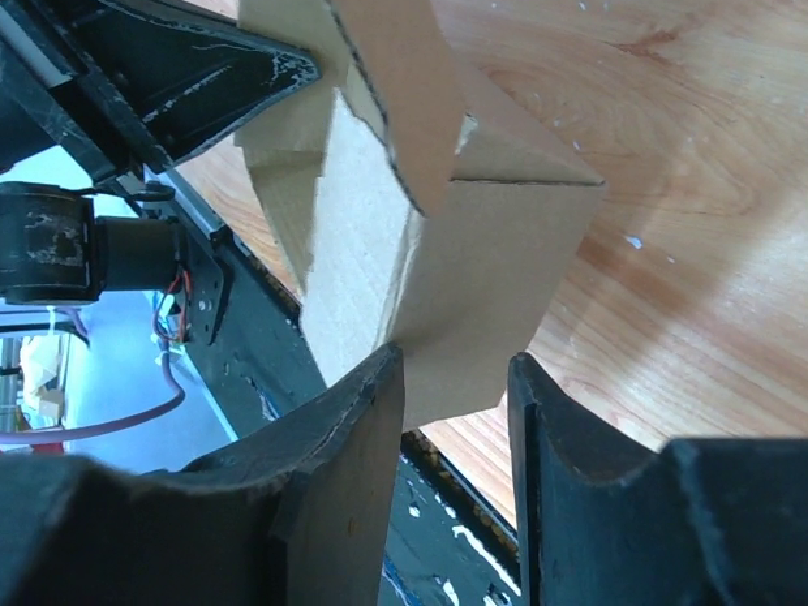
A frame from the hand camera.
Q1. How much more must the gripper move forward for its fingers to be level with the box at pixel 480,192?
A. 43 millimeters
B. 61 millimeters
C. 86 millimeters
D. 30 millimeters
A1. D

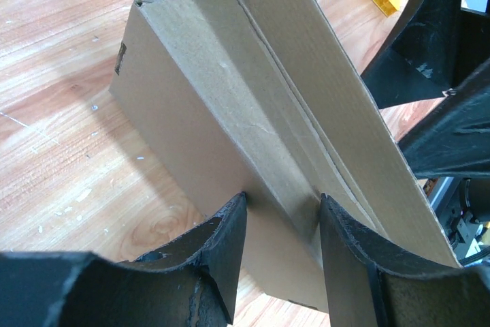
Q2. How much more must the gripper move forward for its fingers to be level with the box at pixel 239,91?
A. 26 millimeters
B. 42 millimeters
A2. A

